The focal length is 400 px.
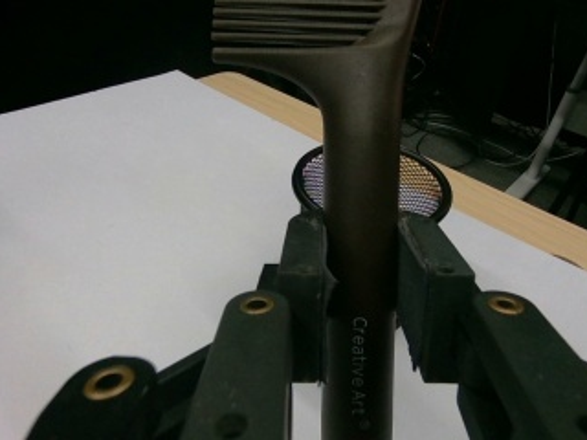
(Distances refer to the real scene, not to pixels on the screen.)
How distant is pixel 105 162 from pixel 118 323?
7.87 inches

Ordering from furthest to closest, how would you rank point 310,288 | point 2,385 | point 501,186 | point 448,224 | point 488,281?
point 501,186
point 448,224
point 488,281
point 2,385
point 310,288

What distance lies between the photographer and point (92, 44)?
1026mm

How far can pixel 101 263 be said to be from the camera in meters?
0.303

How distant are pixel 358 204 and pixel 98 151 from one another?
40.5 centimetres

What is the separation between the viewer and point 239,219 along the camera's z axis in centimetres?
34.3

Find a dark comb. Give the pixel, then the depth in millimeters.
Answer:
(358, 197), 77 millimeters

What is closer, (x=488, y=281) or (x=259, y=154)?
(x=488, y=281)

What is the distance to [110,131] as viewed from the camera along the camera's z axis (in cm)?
44.9

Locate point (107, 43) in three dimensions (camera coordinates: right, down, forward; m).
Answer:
(-0.476, -0.456, 1.061)

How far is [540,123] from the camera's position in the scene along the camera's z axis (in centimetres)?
156.9

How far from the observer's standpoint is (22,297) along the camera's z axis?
0.278 metres

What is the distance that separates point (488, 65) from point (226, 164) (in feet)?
4.737

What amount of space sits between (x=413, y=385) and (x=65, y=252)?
0.264 metres

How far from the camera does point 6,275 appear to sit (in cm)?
29.3

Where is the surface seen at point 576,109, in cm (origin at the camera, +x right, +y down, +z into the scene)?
(96.5, -37.9, 127.5)

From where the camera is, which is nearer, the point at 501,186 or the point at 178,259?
the point at 178,259

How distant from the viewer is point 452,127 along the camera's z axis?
1.839 metres
